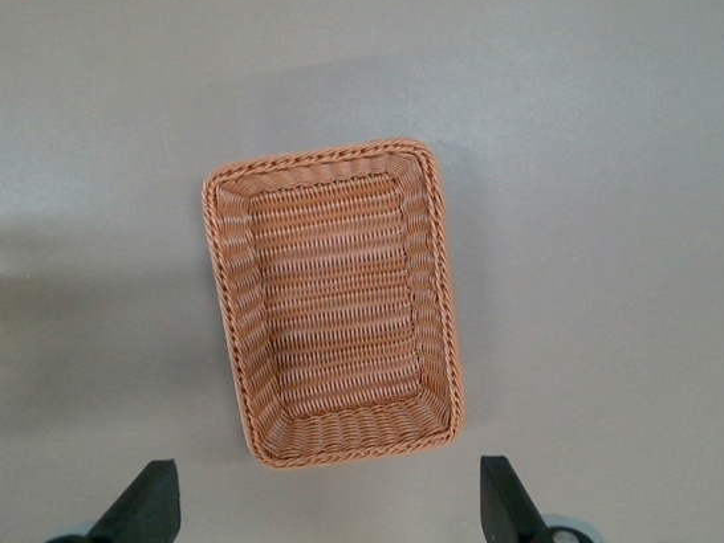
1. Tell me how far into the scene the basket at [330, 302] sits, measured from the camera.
Approx. 60.0 cm
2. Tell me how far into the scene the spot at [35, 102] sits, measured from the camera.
Approx. 56.9 cm
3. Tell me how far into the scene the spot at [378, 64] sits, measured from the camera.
Approx. 56.2 cm
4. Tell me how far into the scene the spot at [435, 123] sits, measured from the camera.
Approx. 57.3 cm
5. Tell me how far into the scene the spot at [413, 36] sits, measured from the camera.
Approx. 55.7 cm
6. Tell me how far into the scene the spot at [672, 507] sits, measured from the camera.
Approx. 65.0 cm
